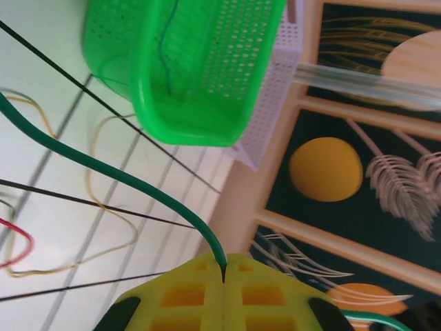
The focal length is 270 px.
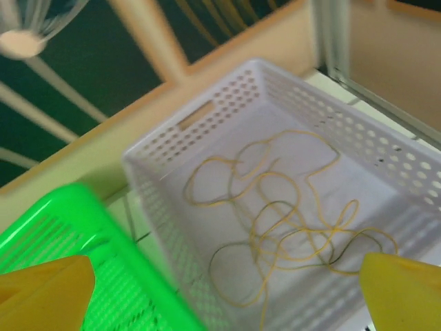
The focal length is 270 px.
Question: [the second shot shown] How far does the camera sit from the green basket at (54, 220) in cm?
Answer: roughly 38.8 centimeters

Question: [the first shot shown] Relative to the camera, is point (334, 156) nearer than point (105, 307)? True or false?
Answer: false

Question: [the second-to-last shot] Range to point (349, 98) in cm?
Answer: roughly 75.3 centimeters

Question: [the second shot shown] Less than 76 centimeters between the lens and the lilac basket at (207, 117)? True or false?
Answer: true

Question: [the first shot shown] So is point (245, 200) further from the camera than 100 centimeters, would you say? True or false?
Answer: false

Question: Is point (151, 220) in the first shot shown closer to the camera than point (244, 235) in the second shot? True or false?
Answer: false

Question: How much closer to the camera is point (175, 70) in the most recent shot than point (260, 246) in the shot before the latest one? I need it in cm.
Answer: 29.7 centimeters

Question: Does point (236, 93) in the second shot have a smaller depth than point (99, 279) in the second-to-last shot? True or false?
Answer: false

